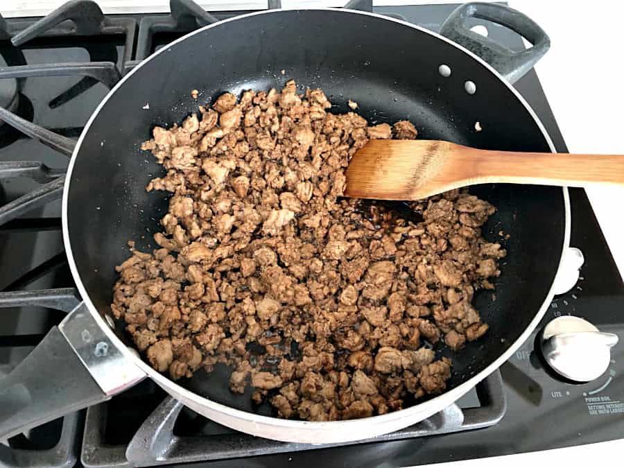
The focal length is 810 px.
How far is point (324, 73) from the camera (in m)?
0.64
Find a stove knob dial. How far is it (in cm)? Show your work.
Pixel: (577, 348)
Opposite edges: (542, 332), (609, 362)
Size in the image = sqrt((609 - 542)**2 + (362 - 332)**2) = 73 px
True size ~ 4.5 cm
Depth = focal length * true size / size in the image = 810 * 4.5 / 73 = 49.9 cm
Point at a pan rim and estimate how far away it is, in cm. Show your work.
Pixel: (297, 423)
Opposite edges: (64, 233), (525, 340)
Size in the image = sqrt((525 - 64)**2 + (340 - 233)**2) = 473 px
True size ~ 25.7 cm
Depth = focal length * true size / size in the image = 810 * 25.7 / 473 = 44.0 cm
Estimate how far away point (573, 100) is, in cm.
63.0
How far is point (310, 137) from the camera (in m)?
0.61
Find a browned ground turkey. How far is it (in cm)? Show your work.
Pixel: (300, 264)
Opposite edges: (148, 189), (475, 339)
Size in the image = sqrt((475 - 148)**2 + (339 - 189)**2) = 360 px
True size ~ 24.7 cm
Depth = focal length * true size / size in the image = 810 * 24.7 / 360 = 55.6 cm
